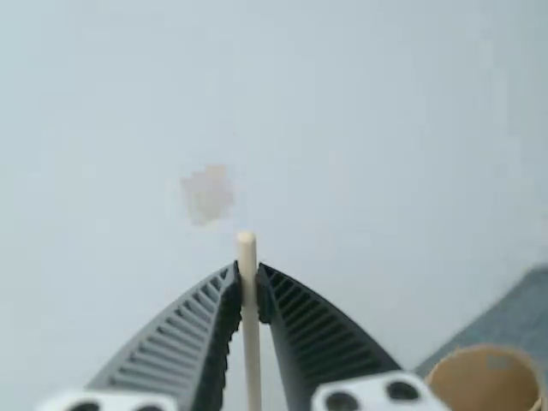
Question: Does the camera see the spot at pixel x=460, y=226 from a shorter distance than the spot at pixel x=259, y=211? (Y/N)
Answer: N

Question: Measure the spot at pixel x=460, y=226 to the spot at pixel x=503, y=300, straight line. Measure in cm. A rough figure will do.
Answer: 16

Question: What's the depth of the spot at pixel x=357, y=162 in this frame, in cm? A rough figure will do.
Answer: 54

Question: How far are the spot at pixel x=499, y=135 and the spot at pixel x=412, y=267 from each other, in cm? A rough figure will do.
Answer: 27

Question: whether the spot at pixel x=499, y=135 is farther from the viewer than the spot at pixel x=283, y=318
(Y/N)
Answer: Y

Question: The spot at pixel x=503, y=300 is how far from the camera, in cm? A rough figure will do.
Answer: 65

Question: Find out if the spot at pixel x=412, y=267 is farther than 30 centimeters from the camera
(Y/N)
Answer: Y

Question: need distance the spot at pixel x=283, y=318 to the spot at pixel x=259, y=211
Measure in cm. A rough figure will do.
Answer: 39

